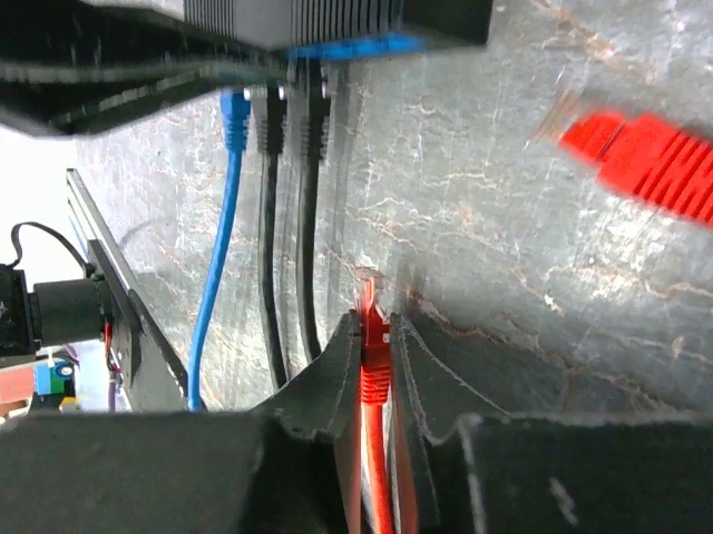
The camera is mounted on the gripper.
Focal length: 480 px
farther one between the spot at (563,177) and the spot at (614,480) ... spot at (563,177)
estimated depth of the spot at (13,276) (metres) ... 0.444
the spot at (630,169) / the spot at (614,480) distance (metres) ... 0.070
